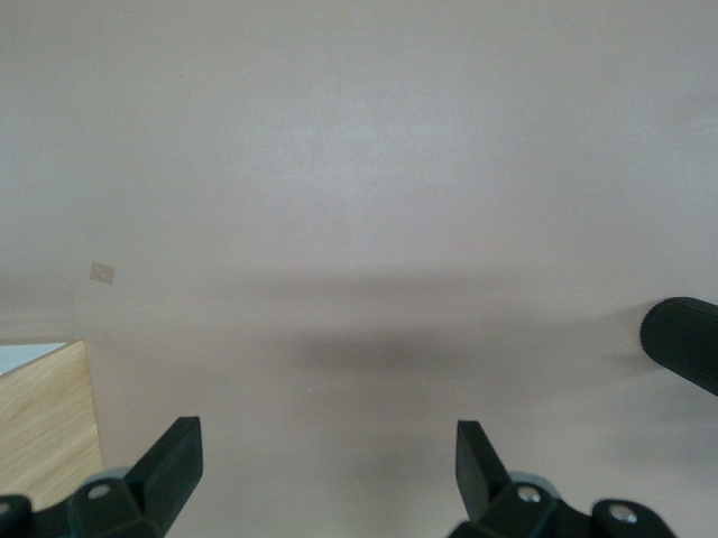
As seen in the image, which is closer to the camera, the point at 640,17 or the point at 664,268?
the point at 640,17

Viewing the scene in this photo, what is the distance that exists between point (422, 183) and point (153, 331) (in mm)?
391

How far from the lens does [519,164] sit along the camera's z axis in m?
0.53

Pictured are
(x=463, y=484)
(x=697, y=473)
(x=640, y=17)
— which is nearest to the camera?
(x=463, y=484)

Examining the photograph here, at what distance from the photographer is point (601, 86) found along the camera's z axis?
51.3cm

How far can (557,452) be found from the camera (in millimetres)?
585

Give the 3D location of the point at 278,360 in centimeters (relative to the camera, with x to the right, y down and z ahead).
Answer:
(-10.8, 11.6, 56.4)

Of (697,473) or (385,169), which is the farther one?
(697,473)

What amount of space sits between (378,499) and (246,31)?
2.041ft

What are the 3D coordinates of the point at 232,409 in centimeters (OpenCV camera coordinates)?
(-17.1, 18.5, 57.5)

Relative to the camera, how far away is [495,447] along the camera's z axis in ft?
1.91

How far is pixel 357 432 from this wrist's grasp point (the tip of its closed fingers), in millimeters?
445

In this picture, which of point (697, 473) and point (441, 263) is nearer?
point (441, 263)

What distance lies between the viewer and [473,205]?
53.4 centimetres

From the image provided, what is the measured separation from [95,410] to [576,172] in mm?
692

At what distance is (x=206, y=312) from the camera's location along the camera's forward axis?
0.55m

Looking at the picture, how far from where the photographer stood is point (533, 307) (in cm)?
55.4

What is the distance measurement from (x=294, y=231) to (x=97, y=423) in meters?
0.37

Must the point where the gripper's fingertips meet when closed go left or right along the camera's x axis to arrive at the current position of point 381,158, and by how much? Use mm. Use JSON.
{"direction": "right", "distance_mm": 35}

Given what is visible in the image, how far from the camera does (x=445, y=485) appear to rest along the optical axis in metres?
0.59

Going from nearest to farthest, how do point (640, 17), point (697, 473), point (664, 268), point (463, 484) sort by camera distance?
point (463, 484)
point (640, 17)
point (664, 268)
point (697, 473)

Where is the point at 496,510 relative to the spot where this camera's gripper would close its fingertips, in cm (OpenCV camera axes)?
(4.4, -0.1, -5.9)

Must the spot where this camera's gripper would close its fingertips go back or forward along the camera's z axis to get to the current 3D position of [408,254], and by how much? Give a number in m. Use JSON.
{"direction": "forward", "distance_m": 0.380}

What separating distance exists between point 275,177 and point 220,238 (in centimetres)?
10.2

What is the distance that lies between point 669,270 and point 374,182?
392mm

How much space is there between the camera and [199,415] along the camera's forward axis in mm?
576

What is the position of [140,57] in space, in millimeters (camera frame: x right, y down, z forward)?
(-260, -251, 506)
